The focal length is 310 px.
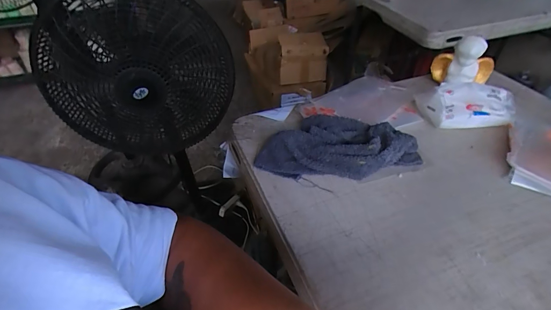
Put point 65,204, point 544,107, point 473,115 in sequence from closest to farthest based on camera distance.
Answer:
point 65,204
point 473,115
point 544,107

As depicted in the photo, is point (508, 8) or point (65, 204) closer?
point (65, 204)

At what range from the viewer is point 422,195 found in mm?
411

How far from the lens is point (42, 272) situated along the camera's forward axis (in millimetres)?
163

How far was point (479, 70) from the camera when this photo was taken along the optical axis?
0.58 m

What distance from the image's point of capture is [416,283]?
1.051ft

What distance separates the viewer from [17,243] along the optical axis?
0.531 ft

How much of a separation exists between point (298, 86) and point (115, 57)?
111.5 cm

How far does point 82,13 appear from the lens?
2.085 ft

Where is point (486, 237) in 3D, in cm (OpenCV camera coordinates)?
(24.4, 9.6, 35.8)

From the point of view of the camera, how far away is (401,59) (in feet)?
4.40

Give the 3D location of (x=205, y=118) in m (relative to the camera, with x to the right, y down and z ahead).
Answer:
(-0.194, -0.100, 0.857)

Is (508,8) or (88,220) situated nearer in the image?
(88,220)

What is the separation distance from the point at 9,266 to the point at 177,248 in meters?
0.14

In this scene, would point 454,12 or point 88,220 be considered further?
point 454,12

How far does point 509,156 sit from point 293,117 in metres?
0.32

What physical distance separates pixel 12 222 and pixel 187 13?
0.64 meters

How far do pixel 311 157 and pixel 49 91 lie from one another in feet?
2.07

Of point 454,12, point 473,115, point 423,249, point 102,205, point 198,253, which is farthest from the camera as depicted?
point 454,12

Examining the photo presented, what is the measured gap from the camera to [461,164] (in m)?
0.46

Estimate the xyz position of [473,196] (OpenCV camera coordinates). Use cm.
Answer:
(26.1, 5.5, 40.9)

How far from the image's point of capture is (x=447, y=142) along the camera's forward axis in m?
0.49

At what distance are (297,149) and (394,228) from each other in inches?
6.42
